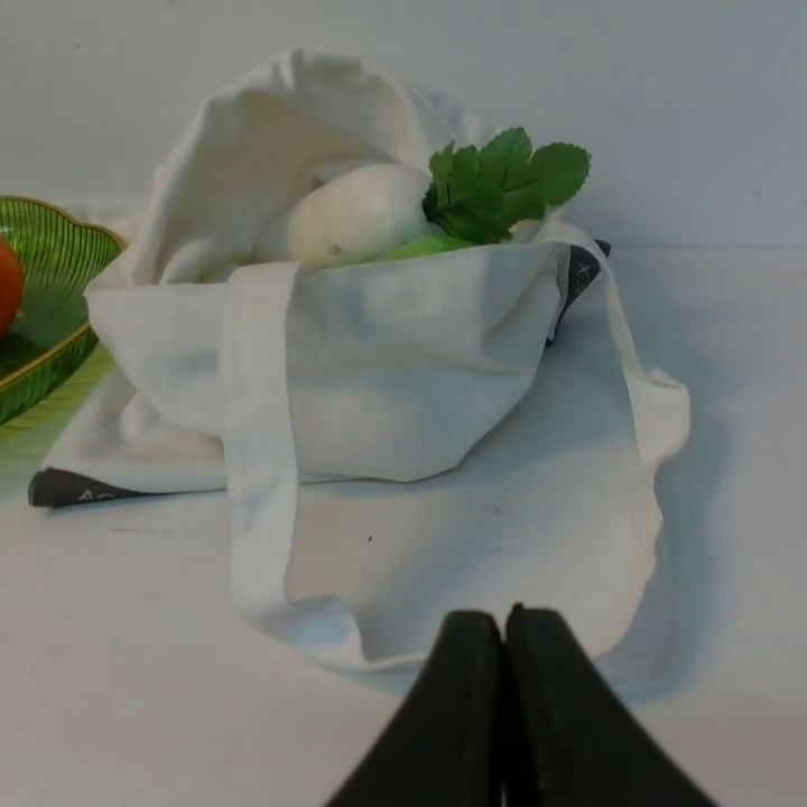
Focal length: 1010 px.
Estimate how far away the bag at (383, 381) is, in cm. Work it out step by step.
Actual size: about 24.1 cm
Edges: (130, 240), (657, 534)
Apparent size = sqrt((657 - 130)^2 + (534 - 240)^2) = 603 px
Depth = focal length * actual size / apparent size = 1010 * 24.1 / 603 = 40.4 cm
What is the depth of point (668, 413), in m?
0.420
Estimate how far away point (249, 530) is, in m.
0.313
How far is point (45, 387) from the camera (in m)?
0.445
